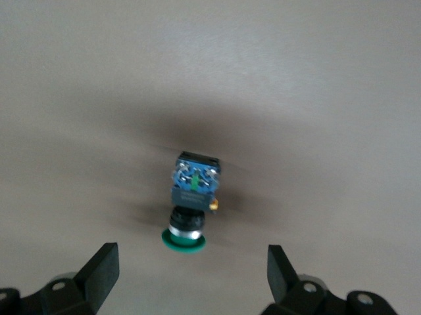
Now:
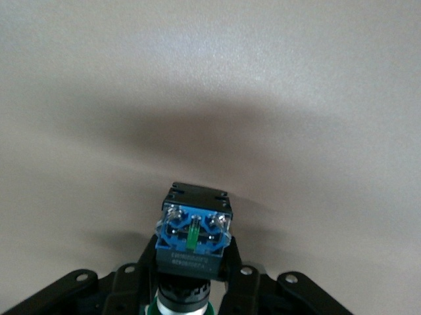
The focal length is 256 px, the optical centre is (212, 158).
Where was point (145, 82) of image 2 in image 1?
[168, 76]
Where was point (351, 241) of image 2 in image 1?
[309, 184]
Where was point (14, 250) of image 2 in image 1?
[76, 195]
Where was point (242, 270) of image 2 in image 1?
on the gripper
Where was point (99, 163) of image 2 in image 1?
[137, 131]
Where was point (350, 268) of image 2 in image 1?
[310, 203]
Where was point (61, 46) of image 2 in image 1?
[113, 54]
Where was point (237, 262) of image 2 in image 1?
on the gripper
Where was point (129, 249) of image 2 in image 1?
[157, 193]
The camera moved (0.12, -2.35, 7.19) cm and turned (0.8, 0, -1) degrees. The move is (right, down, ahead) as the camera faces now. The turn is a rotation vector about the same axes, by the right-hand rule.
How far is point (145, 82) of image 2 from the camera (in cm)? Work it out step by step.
In image 1: (168, 76)
Lens distortion: small
Corrected for the turn = (168, 76) rotated by (-0.8, 0, 1) degrees = (170, 79)
Disparity in x = 170 - 145 = 25 px
Pixels from centre = 170 - 212 = -42 px
Depth = (focal length × move right - pixels from centre × move ahead) / disparity = (256 × 0.12 - (-42) × 7.19) / 25 = (30.72 - (-301.98)) / 25 = 332.7 / 25 = 13.3 cm
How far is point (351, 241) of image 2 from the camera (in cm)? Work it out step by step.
In image 1: (309, 184)
Lens distortion: small
Corrected for the turn = (309, 184) rotated by (-0.8, 0, 1) degrees = (309, 189)
Disparity in y = 189 - 241 = -52 px
Pixels from centre = 189 - 158 = 31 px
Depth = (focal length × move down - pixels from centre × move ahead) / disparity = (256 × (-2.35) - 31 × 7.19) / (-52) = (-601.6 - 222.89) / (-52) = -824.49 / (-52) = 15.9 cm
